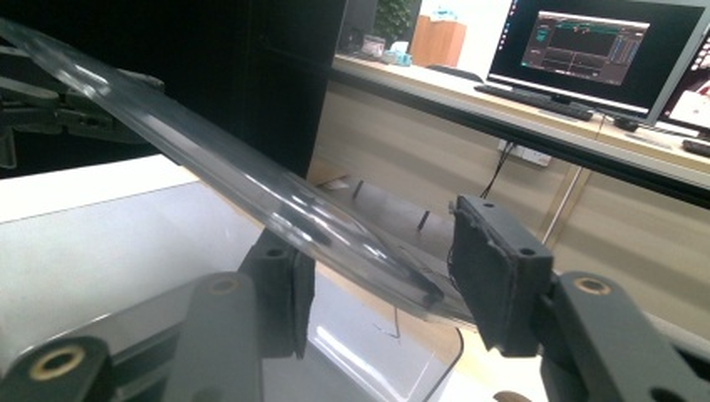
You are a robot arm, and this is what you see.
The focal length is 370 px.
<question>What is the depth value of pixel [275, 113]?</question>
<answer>1.42 m.</answer>
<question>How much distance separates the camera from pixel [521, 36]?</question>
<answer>1.47 m.</answer>
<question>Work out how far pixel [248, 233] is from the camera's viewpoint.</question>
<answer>0.33 m.</answer>
